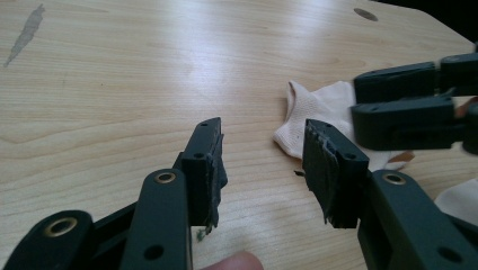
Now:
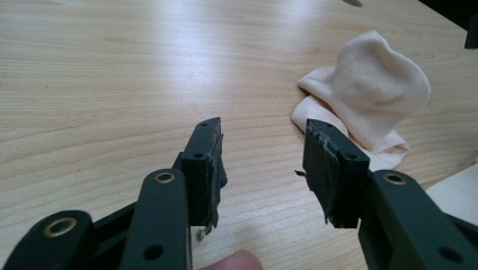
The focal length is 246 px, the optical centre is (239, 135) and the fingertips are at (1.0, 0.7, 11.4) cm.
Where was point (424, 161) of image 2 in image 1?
[436, 168]
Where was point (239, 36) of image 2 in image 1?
[263, 45]
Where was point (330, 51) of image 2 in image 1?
[349, 62]
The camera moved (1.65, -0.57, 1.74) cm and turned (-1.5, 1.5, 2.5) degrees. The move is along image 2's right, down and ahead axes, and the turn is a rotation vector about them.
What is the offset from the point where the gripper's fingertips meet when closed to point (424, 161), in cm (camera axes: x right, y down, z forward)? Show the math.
In image 1: (436, 168)
Lens distortion: small
With the camera's turn undone = (436, 168) rotated by (1.5, -1.5, -2.5) degrees = (426, 153)
Disparity in y = 153 − 161 = -8 px, too small to triangulate
Estimated depth ≈ 19.3 cm
Right of the camera ≈ 14.7 cm
Down from the camera ≈ 2.1 cm
Offset = (right, down, depth) − fingertips = (14.7, 2.1, 19.3) − (1.0, 0.7, 11.4) = (13.7, 1.4, 7.9) cm
Would closing now pinch that exact spot? no
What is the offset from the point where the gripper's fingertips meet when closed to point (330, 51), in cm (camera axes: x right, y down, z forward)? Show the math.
In image 1: (349, 62)
Lens distortion: small
With the camera's turn undone = (349, 62) rotated by (1.5, -1.5, -2.5) degrees = (339, 51)
Disparity in x = 339 − 330 = 9 px, too small to triangulate
Estimated depth ≈ 28.0 cm
Right of the camera ≈ 10.5 cm
Down from the camera ≈ -9.7 cm
Offset = (right, down, depth) − fingertips = (10.5, -9.7, 28.0) − (1.0, 0.7, 11.4) = (9.5, -10.4, 16.6) cm
Would closing now pinch that exact spot? no
